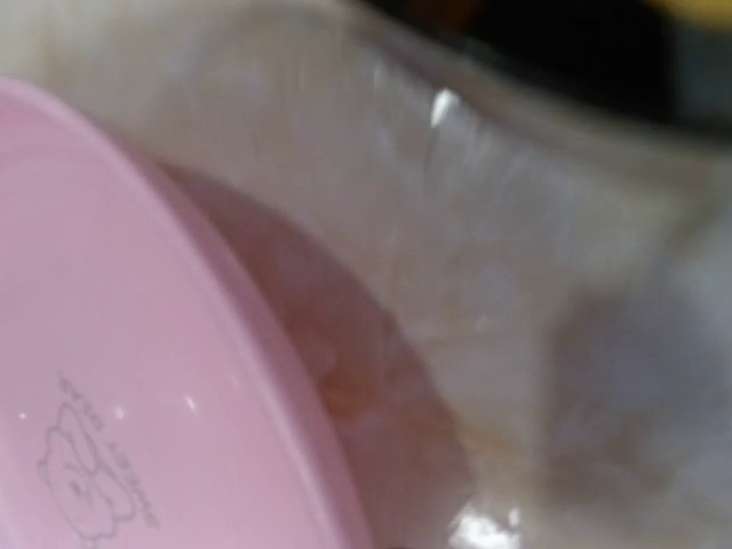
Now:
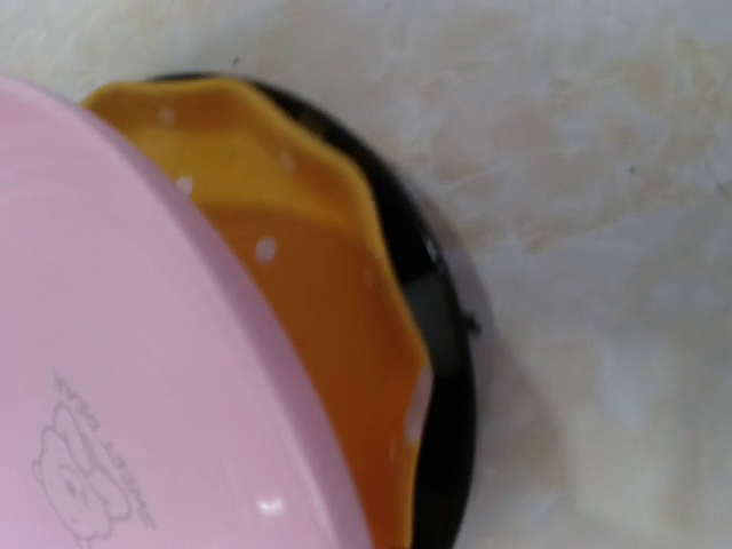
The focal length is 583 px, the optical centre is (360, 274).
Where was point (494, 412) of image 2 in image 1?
out of view
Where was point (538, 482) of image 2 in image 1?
out of view
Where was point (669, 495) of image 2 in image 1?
out of view
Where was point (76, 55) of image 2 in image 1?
out of view
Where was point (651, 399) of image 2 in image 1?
out of view
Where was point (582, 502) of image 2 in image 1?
out of view
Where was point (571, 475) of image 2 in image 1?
out of view
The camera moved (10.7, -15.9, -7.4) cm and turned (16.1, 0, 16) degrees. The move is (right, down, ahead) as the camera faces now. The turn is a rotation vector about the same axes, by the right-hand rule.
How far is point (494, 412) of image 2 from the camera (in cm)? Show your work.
In image 1: out of view, so can't triangulate
Depth ≈ 17.4 cm
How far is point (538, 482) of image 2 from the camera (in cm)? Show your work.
In image 1: out of view, so can't triangulate
Depth ≈ 16.8 cm
